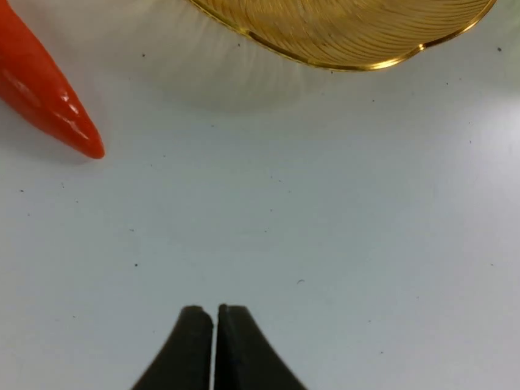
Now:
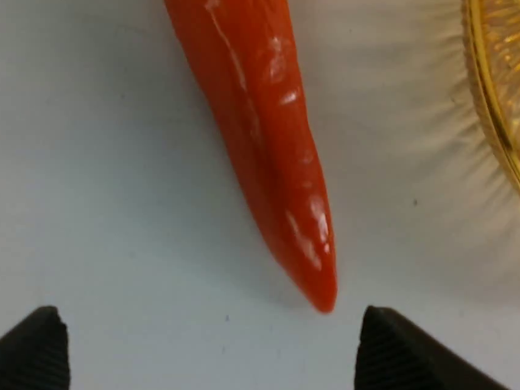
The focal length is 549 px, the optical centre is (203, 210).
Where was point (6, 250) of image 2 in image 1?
out of view
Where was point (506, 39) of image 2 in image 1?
out of view
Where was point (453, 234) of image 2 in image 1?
[187, 71]
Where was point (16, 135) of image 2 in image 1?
out of view
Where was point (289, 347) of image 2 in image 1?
[86, 201]
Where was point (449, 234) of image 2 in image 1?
[183, 72]
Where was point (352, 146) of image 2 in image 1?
[74, 28]
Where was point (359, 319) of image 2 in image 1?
[136, 160]
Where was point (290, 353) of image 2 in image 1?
[89, 205]
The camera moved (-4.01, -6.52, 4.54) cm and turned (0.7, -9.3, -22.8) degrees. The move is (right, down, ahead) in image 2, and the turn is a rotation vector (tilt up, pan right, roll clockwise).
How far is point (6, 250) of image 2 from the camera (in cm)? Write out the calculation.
Same point in image 1: out of view, so can't triangulate
Estimated depth ≈ 18.4 cm
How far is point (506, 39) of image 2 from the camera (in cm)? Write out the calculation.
Same point in image 1: out of view, so can't triangulate
Estimated depth ≈ 22.5 cm
